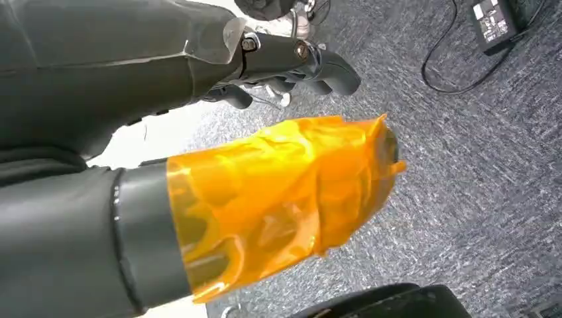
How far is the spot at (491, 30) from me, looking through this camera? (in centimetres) Approximately 43.1 cm.
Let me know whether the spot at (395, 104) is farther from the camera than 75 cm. No.
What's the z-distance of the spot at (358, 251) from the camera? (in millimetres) Approximately 623 mm.
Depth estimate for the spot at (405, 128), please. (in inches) Approximately 22.1 in.
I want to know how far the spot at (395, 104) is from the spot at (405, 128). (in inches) Approximately 2.2 in.
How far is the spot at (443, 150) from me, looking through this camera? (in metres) Approximately 0.503 m.
